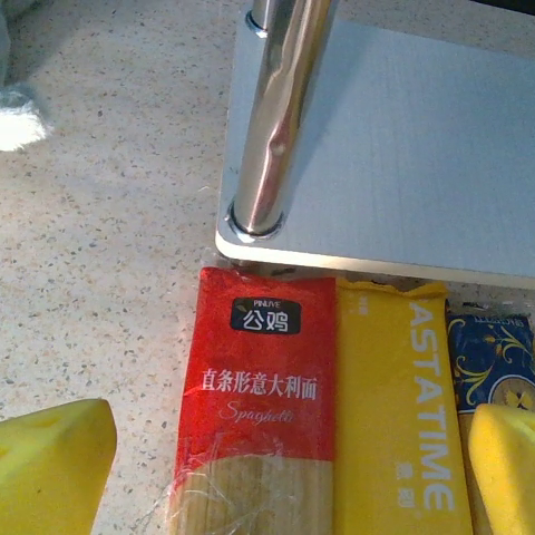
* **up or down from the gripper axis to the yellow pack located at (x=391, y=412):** Down.
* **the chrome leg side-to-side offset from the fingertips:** 0.007 meters to the left.
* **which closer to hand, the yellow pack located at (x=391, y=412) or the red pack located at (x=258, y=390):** The red pack.
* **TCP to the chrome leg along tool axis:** 0.102 meters.
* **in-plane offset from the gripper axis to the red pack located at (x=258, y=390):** 0.018 meters to the left, then 0.091 meters down.
